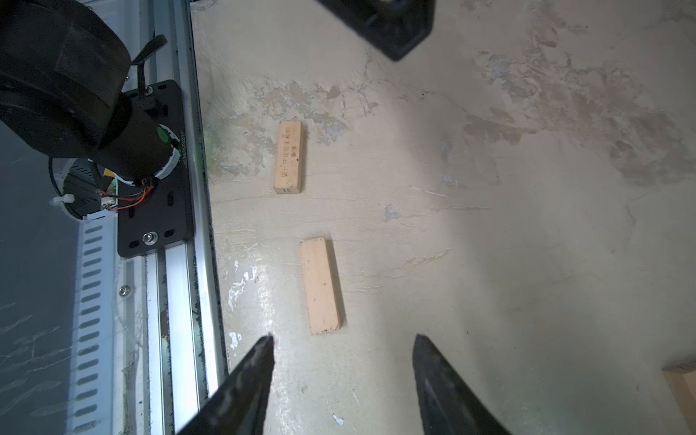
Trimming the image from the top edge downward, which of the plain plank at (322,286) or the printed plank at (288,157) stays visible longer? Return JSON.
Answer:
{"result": "the plain plank"}
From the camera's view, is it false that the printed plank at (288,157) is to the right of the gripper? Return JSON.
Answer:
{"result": "yes"}
